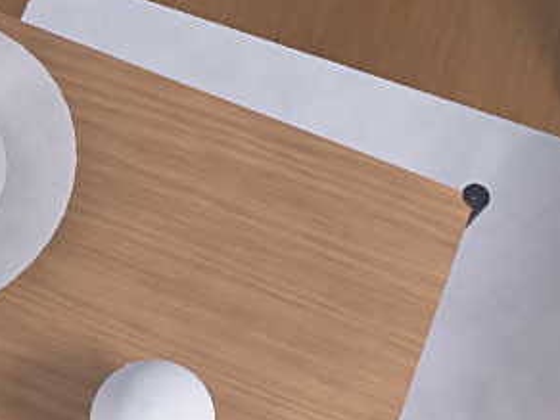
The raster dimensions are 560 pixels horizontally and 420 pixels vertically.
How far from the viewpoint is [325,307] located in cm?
43.1

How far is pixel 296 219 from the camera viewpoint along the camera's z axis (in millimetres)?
448

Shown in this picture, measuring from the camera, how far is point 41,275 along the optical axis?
1.375ft

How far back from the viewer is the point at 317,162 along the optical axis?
1.517 feet

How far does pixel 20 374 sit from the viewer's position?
15.68 inches

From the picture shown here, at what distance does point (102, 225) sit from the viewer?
1.423 ft
